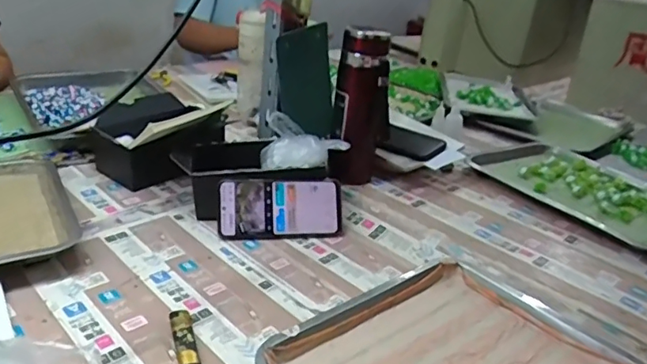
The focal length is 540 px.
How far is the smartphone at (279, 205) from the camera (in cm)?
72.7
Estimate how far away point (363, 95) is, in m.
0.757
